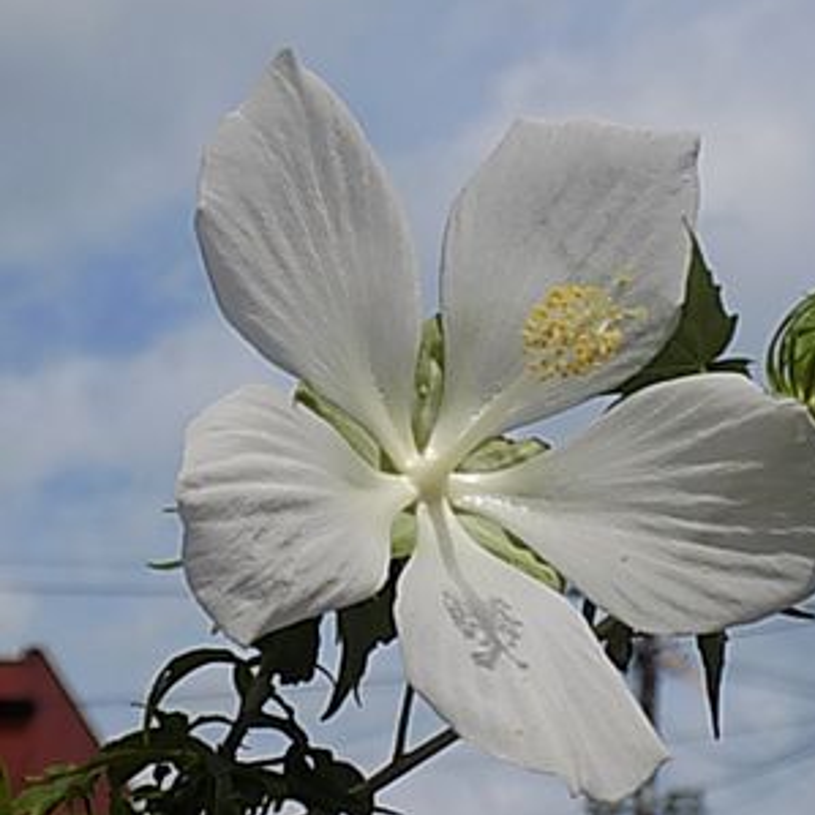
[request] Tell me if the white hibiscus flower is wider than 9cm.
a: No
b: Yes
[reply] b: Yes
